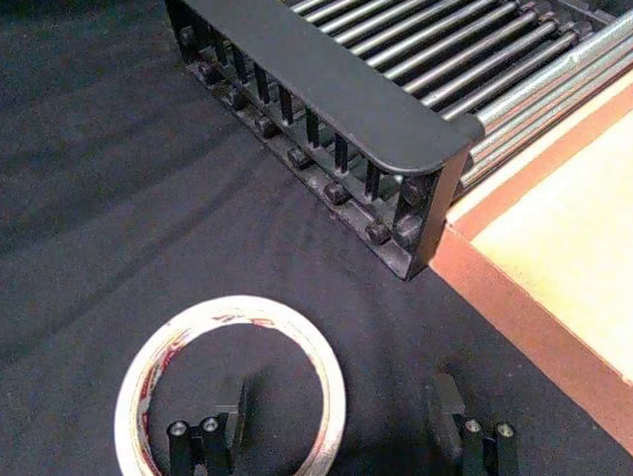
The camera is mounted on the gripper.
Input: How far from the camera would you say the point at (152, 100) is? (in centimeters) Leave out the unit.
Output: 30.0
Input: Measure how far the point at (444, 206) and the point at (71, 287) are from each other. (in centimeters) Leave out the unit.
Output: 18.1
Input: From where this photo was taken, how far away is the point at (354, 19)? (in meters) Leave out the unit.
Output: 0.321
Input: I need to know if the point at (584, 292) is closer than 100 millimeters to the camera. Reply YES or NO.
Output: NO
